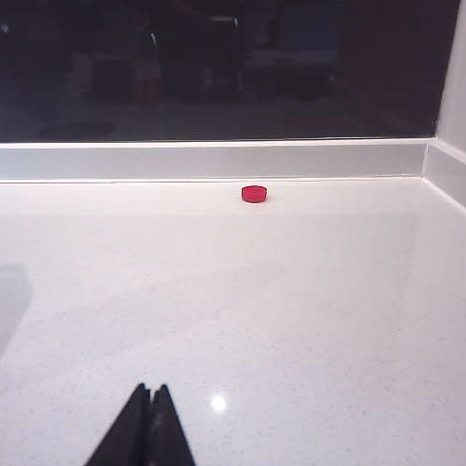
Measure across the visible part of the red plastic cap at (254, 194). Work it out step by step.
Actual span ≈ 3.1 cm
Edges: (242, 194), (266, 194)
Span in pixels = 266 − 242 = 24 px
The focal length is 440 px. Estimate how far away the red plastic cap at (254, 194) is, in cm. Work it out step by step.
Distance from the camera = focal length × actual span ÷ span in pixels = 440 × 3.1 ÷ 24 = 56.8 cm
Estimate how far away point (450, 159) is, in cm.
56.0
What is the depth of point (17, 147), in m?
0.639
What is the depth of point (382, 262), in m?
0.409
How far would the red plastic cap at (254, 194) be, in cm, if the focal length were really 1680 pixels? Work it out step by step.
Distance from the camera = focal length × actual span ÷ span in pixels = 1680 × 3.1 ÷ 24 = 217.0 cm
